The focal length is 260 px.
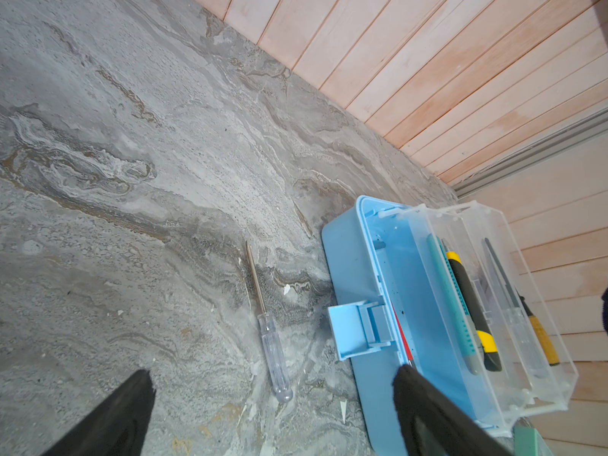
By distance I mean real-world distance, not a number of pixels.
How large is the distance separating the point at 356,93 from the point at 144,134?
457 millimetres

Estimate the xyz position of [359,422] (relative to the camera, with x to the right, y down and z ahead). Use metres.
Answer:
(0.059, 0.198, 0.282)

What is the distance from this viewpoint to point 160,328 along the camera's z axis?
0.617 feet

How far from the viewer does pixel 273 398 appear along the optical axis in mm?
229

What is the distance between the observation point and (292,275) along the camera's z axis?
295mm

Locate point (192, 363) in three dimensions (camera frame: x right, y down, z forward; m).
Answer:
(-0.090, 0.102, 0.194)

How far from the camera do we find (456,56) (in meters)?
0.531

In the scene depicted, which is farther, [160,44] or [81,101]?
[160,44]

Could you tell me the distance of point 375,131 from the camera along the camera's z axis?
25.67 inches

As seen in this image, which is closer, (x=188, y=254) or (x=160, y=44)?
(x=188, y=254)

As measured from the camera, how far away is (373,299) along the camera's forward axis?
0.277 m

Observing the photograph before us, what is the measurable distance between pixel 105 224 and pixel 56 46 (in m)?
0.168

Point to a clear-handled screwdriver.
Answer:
(270, 328)

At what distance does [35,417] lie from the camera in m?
0.129

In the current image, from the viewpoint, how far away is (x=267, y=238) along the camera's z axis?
0.956 ft

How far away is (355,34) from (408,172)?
29.7cm

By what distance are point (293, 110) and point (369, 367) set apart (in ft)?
1.174

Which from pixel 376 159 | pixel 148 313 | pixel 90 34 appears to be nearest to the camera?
pixel 148 313
